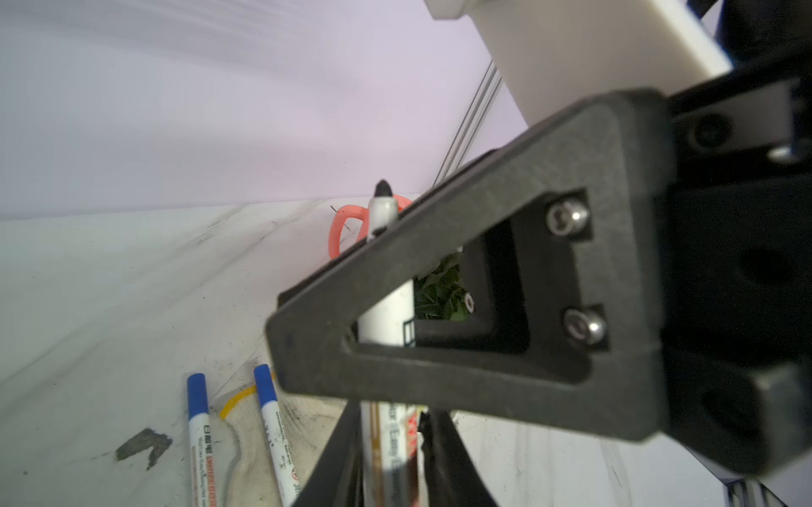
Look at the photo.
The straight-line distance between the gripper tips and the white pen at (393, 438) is 0.022 m.
